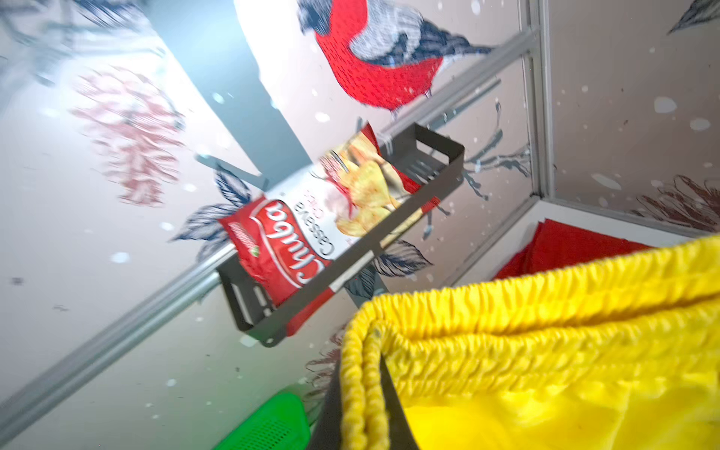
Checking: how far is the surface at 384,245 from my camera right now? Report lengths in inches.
15.0
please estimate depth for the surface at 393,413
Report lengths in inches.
2.6
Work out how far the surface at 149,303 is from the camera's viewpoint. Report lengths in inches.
14.4
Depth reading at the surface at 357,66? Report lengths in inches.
17.7
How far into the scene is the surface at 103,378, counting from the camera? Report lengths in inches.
15.4
